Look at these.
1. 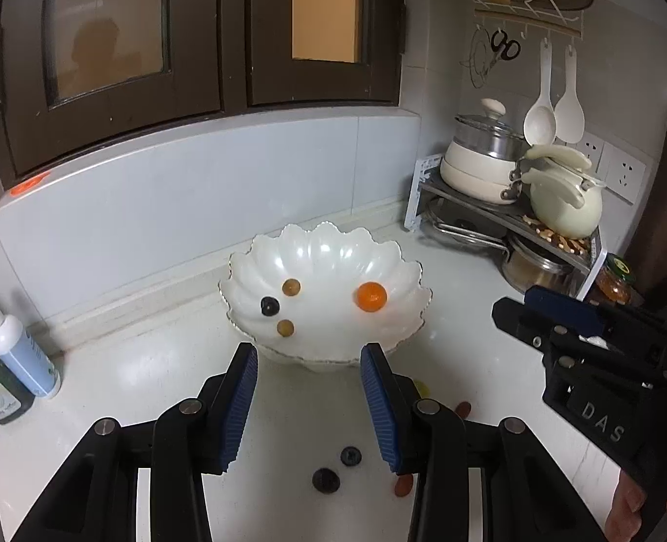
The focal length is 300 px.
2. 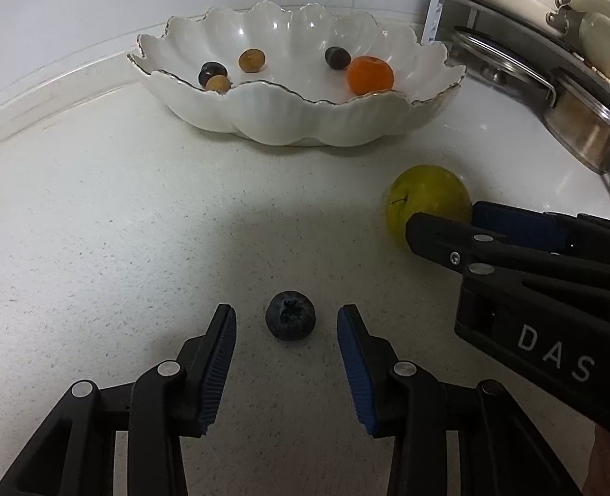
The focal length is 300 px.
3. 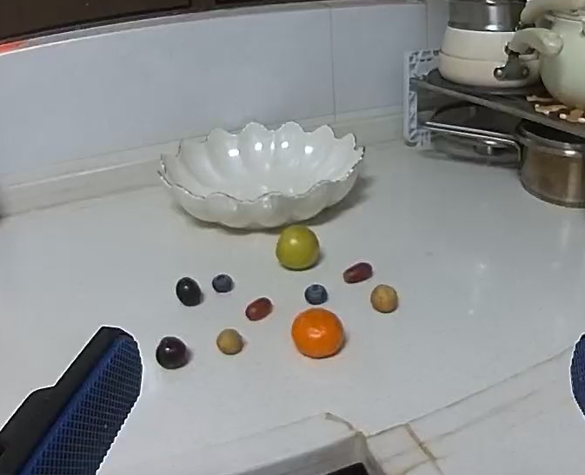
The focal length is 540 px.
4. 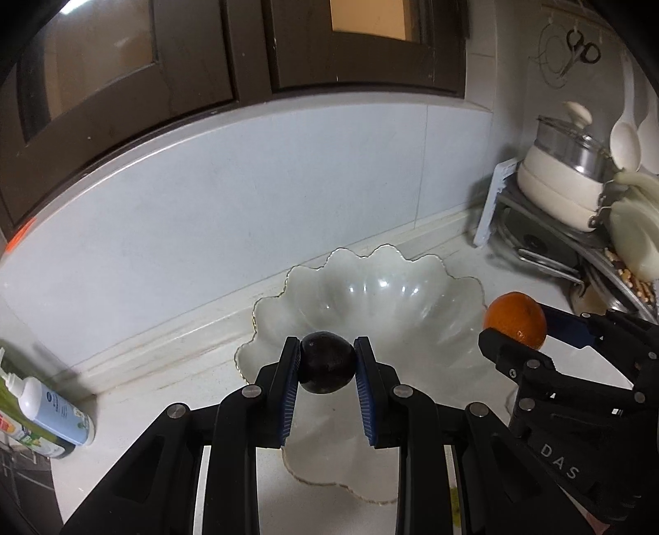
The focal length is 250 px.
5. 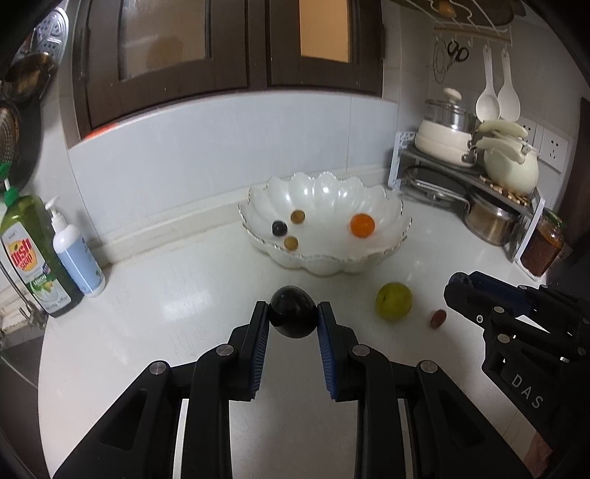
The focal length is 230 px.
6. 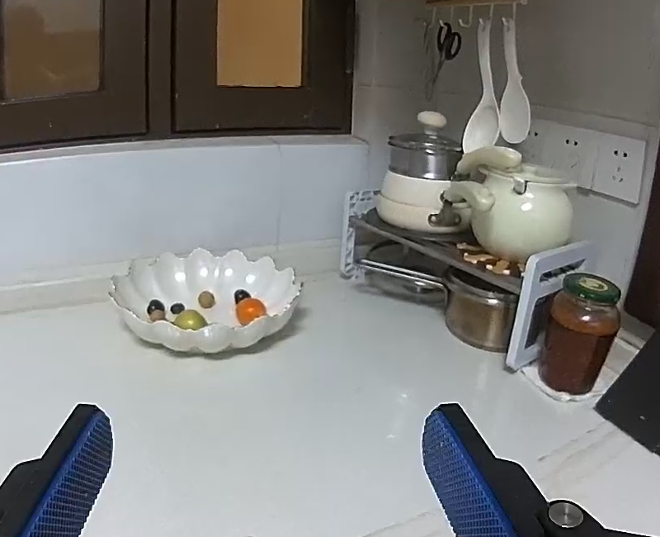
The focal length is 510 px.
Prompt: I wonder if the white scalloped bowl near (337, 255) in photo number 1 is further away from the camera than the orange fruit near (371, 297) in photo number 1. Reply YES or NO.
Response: YES

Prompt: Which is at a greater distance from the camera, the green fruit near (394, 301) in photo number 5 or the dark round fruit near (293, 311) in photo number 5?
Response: green fruit

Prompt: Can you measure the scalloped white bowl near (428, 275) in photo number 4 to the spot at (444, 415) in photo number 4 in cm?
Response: 26.2

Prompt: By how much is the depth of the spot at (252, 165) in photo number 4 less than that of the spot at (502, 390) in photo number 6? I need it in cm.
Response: 42.6

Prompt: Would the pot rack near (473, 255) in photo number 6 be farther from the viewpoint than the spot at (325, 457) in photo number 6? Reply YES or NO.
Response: YES

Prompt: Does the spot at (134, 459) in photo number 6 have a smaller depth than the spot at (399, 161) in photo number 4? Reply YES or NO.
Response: NO

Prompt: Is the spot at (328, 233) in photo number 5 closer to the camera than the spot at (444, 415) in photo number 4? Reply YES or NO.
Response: NO

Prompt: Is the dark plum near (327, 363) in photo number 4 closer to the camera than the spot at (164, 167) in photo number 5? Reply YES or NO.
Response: YES

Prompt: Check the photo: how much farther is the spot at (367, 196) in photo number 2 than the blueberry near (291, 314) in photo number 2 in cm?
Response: 6.4

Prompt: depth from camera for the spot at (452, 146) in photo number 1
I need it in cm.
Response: 52.1

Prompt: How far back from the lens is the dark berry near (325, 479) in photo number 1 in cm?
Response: 23.6

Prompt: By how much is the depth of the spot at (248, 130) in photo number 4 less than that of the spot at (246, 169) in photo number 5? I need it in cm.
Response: 23.7

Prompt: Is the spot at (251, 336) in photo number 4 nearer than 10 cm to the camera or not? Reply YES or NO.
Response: NO

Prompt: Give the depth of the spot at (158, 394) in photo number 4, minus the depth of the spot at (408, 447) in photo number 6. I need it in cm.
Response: -26.9

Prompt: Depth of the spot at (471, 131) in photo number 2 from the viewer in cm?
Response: 26.4

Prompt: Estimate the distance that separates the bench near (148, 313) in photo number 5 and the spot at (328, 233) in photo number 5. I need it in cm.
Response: 33.2

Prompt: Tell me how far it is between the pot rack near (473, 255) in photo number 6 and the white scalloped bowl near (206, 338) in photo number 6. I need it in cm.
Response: 39.9

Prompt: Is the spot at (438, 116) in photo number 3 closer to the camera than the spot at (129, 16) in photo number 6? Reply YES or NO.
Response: NO

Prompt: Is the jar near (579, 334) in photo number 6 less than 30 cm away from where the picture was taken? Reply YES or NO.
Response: NO

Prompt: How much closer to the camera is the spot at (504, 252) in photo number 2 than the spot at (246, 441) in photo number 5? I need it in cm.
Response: 8.3

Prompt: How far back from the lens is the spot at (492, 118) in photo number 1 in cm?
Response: 45.7

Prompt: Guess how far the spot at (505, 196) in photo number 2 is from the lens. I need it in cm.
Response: 20.9

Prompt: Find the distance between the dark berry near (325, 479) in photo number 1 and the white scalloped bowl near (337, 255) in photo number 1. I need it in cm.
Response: 35.5

